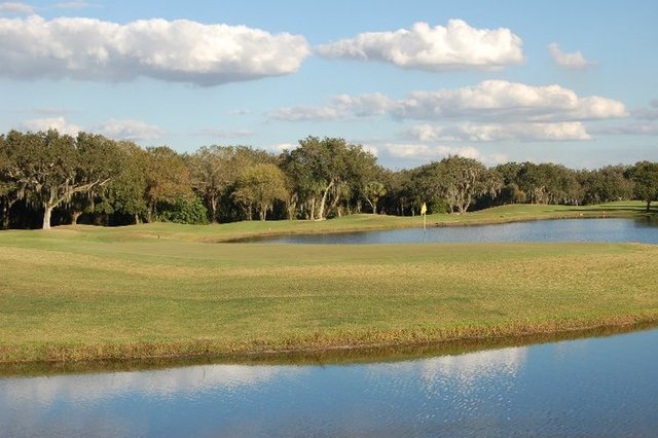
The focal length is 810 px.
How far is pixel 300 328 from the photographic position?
29172 millimetres

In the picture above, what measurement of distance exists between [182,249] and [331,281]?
78.3ft

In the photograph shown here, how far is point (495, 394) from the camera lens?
22656 millimetres

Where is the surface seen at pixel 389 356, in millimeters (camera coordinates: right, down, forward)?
(2031, 4634, 27250)

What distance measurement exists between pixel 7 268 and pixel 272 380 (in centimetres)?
2215

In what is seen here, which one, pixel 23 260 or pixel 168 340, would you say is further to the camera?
pixel 23 260

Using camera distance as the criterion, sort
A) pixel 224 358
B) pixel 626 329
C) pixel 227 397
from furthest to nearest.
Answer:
pixel 626 329 > pixel 224 358 > pixel 227 397

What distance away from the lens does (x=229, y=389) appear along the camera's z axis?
23.3 meters

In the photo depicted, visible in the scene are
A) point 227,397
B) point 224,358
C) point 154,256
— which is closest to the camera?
point 227,397

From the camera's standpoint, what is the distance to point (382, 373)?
25109 mm

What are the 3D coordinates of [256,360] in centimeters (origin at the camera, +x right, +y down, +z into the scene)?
(-240, 468, 2670)

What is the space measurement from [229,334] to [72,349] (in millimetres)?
5298

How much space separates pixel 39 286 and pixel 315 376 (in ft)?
58.8

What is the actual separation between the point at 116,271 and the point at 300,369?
1999 centimetres

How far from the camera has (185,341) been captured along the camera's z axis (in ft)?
90.5

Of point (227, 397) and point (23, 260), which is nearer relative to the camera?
point (227, 397)

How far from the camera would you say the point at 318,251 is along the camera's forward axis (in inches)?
2231

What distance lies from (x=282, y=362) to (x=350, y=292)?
10070 millimetres

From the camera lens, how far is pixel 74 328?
29.1 meters

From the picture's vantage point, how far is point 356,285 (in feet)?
126

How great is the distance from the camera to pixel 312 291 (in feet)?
120

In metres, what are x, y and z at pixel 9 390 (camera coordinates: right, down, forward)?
(-9.28, 4.98, 23.47)

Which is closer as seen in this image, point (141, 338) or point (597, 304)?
point (141, 338)
